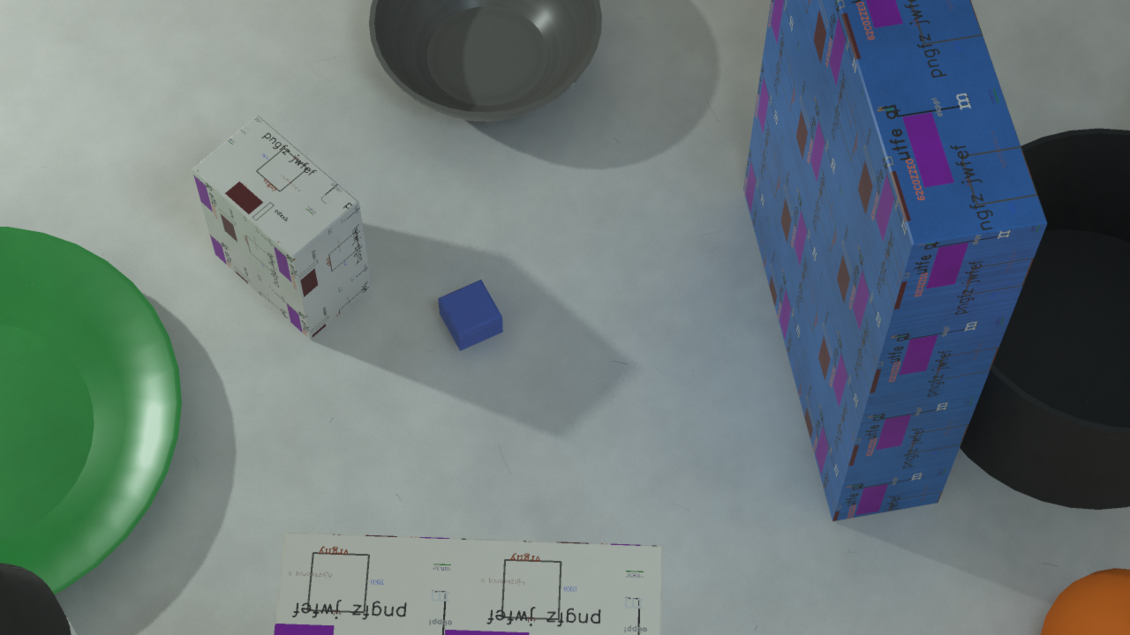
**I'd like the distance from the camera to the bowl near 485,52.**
Approx. 1232 mm.

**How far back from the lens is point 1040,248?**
Approx. 1174 mm.

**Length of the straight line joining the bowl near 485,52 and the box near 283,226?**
Approx. 206 mm.

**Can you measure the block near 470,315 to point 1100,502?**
Approx. 333 mm.

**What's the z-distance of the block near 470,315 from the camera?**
Approx. 1136 mm.

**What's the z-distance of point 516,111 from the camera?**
Approx. 1173 mm.

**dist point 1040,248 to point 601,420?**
Approx. 256 mm.

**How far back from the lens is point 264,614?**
Approx. 1078 mm.

